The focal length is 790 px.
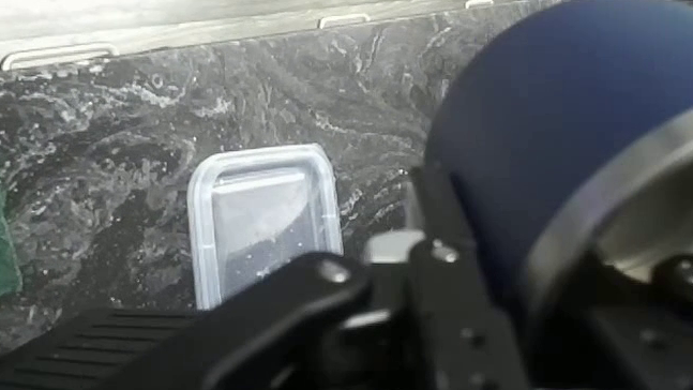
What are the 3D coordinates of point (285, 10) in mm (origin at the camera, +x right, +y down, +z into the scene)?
(-173, -523, 2179)

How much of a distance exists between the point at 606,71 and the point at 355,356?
2.50 inches

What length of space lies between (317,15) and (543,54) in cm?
222.2

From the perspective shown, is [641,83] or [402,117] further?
[402,117]

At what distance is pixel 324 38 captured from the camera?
2.114 feet

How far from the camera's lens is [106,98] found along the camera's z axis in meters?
0.45

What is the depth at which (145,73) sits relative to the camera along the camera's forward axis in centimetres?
48.0

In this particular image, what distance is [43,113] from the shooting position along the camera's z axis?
0.42 metres

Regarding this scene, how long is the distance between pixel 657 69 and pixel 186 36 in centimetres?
180.7

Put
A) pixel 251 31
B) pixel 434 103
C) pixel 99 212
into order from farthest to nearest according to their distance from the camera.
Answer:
pixel 251 31 > pixel 434 103 > pixel 99 212

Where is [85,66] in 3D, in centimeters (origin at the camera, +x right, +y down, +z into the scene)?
(-15.0, -7.4, 44.2)

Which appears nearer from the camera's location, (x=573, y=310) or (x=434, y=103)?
(x=573, y=310)

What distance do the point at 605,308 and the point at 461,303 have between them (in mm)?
19

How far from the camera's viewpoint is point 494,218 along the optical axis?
0.14m

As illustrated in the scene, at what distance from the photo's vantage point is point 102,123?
0.45 metres

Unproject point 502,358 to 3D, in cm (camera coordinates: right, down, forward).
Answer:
(1.9, 1.9, 9.6)

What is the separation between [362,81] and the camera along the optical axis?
27.19 inches

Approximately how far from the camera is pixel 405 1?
277.0cm

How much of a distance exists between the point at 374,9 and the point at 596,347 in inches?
101.23

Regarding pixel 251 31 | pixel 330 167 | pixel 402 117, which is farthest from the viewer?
pixel 251 31

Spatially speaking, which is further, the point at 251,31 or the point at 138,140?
the point at 251,31

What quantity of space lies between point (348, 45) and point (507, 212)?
56.0cm

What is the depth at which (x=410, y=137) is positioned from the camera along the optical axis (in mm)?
757
